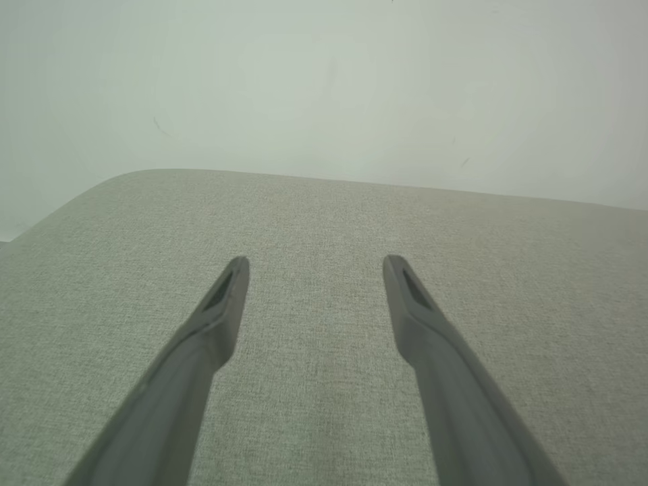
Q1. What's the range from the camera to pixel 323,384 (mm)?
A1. Roughly 194 millimeters from the viewpoint.

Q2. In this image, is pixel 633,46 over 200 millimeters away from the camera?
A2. Yes.

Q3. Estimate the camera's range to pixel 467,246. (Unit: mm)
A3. 322 millimeters.

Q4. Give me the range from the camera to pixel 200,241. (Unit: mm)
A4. Its depth is about 301 millimeters.

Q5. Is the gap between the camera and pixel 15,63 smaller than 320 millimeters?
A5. No.

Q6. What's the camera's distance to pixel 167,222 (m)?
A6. Pixel 167,222 sits about 0.330 meters away.

